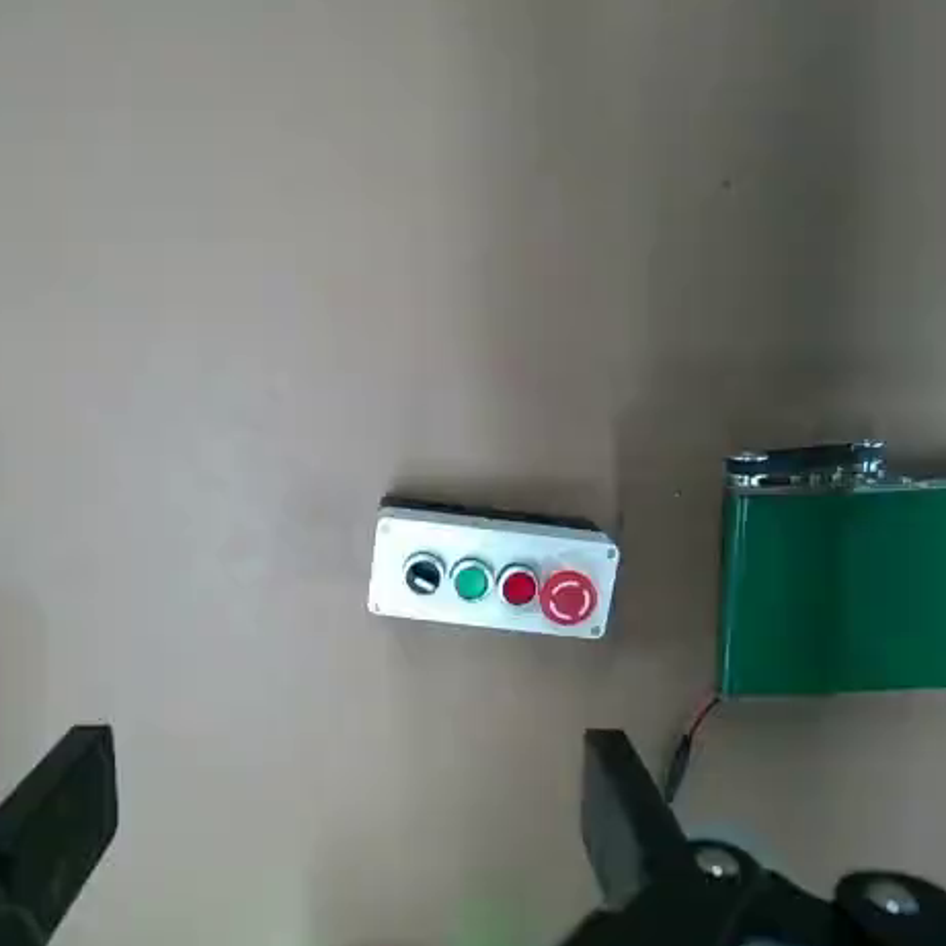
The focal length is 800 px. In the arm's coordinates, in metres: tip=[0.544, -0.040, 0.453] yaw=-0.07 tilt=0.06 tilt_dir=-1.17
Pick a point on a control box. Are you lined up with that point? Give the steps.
Control box: at (460, 565)
Spot straight below the gripper: (380, 442)
Offset right in the image ≈ 0.056 m
Offset up in the image ≈ -0.077 m
Image right, in the arm's axes = (cos(yaw), sin(yaw)) = (cos(-0.07), sin(-0.07)) = (0.998, -0.070)
Image up, in the arm's axes = (-sin(yaw), cos(yaw)) = (0.070, 0.998)
Move = offset right × image right + offset up × image up = 0.056 × (0.998, -0.070) + (-0.077) × (0.070, 0.998) = (0.050, -0.081) m
Goal = tip + move = (0.544, -0.040) + (0.050, -0.081) = (0.594, -0.121) m
Length of the move = √(0.050² + (-0.081)²) = 0.095 m
Lined up (within 0.02 m)? 0.095 ≥ 0.02, so no
